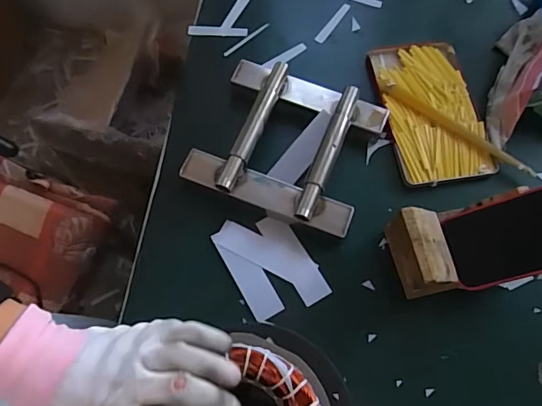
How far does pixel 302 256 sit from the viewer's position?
0.518 meters

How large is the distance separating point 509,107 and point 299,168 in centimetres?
27.0

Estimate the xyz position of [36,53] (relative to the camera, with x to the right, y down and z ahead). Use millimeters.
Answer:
(-676, -433, 1345)

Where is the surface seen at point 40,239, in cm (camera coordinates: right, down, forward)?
(-35.5, 5.6, 71.9)

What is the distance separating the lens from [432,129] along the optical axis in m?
0.573

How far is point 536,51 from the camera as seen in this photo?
0.581 meters

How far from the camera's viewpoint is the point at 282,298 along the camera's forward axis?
50.3 centimetres

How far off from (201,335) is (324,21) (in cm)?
48.4

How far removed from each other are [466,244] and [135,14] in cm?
117.5

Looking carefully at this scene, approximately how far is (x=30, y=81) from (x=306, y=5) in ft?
3.413

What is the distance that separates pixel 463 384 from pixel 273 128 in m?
0.346

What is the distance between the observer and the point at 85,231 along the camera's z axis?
2.377 ft

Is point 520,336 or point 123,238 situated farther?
point 123,238

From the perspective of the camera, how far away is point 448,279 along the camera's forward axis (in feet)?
1.534

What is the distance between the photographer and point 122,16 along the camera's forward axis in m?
1.412

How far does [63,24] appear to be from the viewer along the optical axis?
1446 millimetres

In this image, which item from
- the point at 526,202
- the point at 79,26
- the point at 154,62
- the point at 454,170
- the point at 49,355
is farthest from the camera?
the point at 79,26

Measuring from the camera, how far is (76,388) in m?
0.293

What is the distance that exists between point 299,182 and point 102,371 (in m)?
0.301

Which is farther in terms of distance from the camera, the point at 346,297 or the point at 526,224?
the point at 526,224

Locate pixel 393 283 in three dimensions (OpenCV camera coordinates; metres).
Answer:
(0.134, 0.088, 0.508)

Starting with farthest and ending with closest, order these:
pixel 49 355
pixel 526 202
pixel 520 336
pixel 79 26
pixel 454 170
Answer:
pixel 79 26
pixel 526 202
pixel 454 170
pixel 520 336
pixel 49 355

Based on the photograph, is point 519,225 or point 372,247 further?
point 519,225
